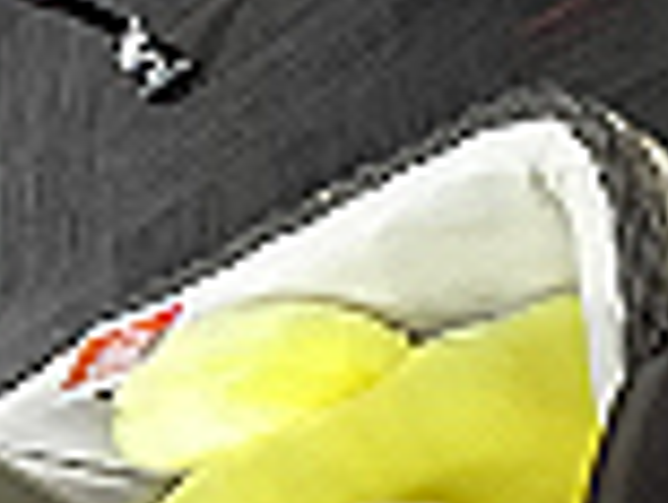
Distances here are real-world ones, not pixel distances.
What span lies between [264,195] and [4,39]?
36.51 inches

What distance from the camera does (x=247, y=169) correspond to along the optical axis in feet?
2.857

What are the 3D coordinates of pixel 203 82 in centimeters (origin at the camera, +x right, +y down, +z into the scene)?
(-15.6, -20.9, 97.9)

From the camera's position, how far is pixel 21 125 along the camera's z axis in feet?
4.481

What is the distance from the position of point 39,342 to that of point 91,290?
0.132m

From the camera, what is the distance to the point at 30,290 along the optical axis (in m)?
1.206

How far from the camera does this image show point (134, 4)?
116.1 centimetres

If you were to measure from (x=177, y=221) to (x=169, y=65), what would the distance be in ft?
0.615

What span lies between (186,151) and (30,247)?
15.87 inches

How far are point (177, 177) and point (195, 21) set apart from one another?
0.213m

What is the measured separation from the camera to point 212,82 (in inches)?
37.83

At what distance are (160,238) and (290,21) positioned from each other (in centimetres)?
30.9

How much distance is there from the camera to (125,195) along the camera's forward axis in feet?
3.478

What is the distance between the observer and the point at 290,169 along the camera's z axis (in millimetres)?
814

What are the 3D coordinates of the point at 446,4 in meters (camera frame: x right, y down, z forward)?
(0.105, -0.229, 0.696)

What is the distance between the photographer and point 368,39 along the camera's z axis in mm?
767

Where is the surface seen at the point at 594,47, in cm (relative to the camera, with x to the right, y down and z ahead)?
(20.2, -15.9, 56.7)

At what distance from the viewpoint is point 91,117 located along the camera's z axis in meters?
1.186
